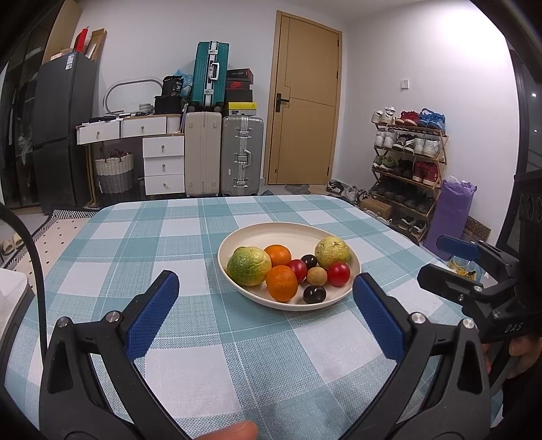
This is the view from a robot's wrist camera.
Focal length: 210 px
What's the depth of the surface at (256, 138) in this frame? -> 1781 millimeters
Which object, the surface at (137, 315) or the surface at (305, 257), has more distance to the camera? -> The surface at (305, 257)
Can you estimate how far the surface at (201, 71) is from the surface at (256, 138)? -> 811 millimeters
Find the distance between the surface at (314, 290) and the camera. -> 212 millimeters
Estimate the real-world distance between the surface at (137, 315) and the surface at (238, 306). -> 172 millimeters
Tell me which of the surface at (201, 71) and the surface at (201, 293) sits nearer to the lens. -> The surface at (201, 293)
What is the depth value of the surface at (238, 306)? -> 221 millimeters
How far from the surface at (314, 290) is the surface at (305, 257)? -> 70 millimeters
